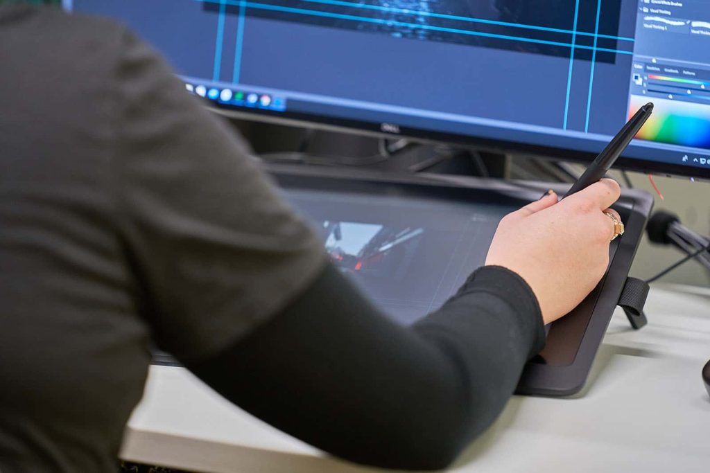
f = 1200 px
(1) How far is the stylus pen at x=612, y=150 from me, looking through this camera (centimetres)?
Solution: 93.1 cm
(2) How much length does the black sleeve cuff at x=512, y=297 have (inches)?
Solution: 2.6 in
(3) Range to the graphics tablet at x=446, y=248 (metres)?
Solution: 1.011 m
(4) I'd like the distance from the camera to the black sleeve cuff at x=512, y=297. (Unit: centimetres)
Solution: 81.7 cm
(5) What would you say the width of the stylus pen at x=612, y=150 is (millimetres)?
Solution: 13 mm
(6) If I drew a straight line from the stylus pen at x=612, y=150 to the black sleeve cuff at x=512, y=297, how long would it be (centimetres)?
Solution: 18.2 cm
